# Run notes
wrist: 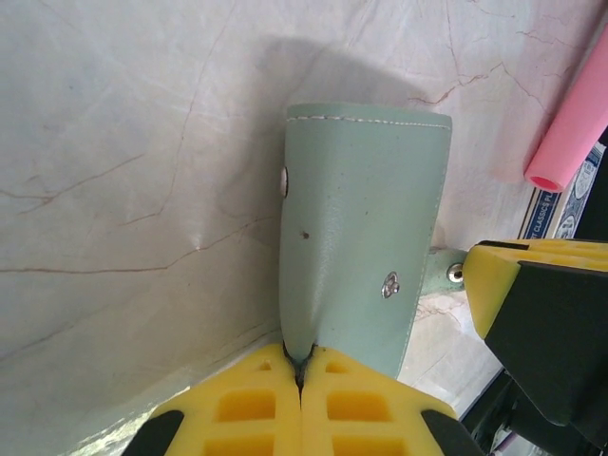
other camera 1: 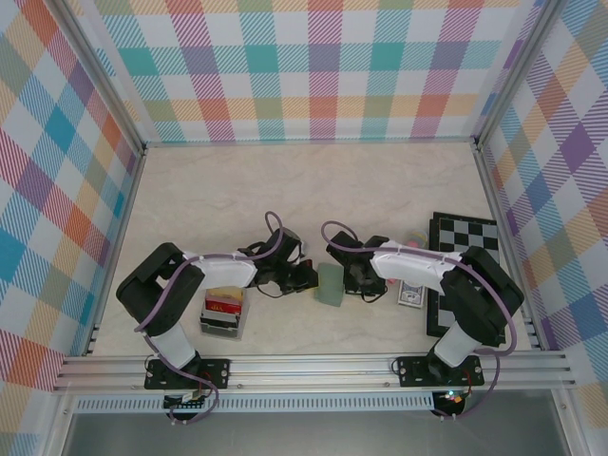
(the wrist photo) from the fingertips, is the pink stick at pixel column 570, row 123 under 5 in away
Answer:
No.
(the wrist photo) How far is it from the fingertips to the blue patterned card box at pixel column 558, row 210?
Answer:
~8.6 in.
